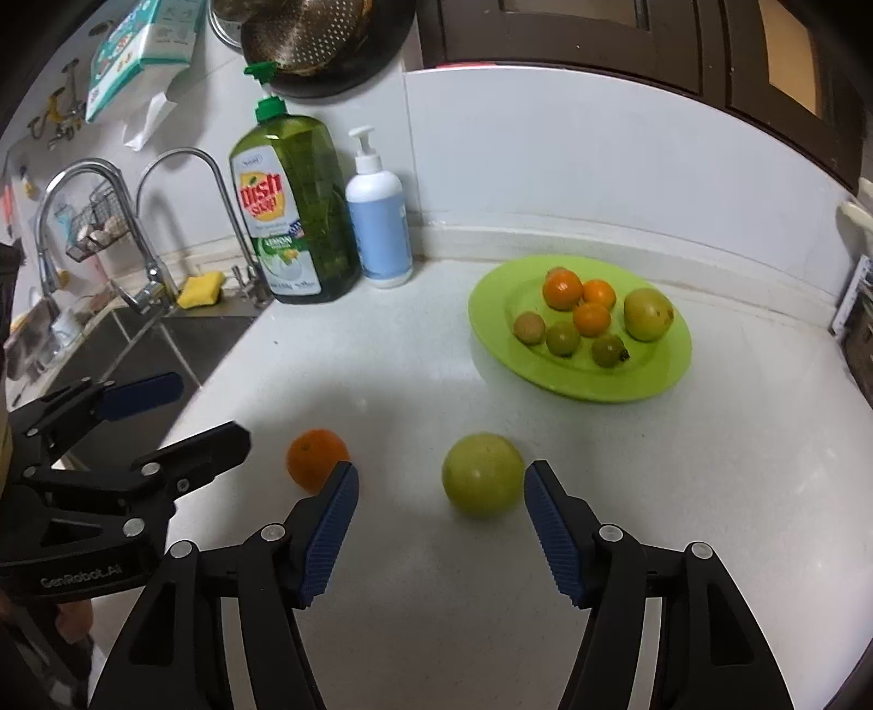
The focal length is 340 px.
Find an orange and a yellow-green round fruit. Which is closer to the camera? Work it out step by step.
Orange: pixel (317, 458), depth ≈ 19.3 cm
Yellow-green round fruit: pixel (482, 474), depth ≈ 16.9 cm
Depths: 16.9 < 19.3
Closer: yellow-green round fruit
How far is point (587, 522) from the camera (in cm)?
7.8
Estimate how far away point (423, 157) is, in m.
0.34
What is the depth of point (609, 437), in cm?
22.0
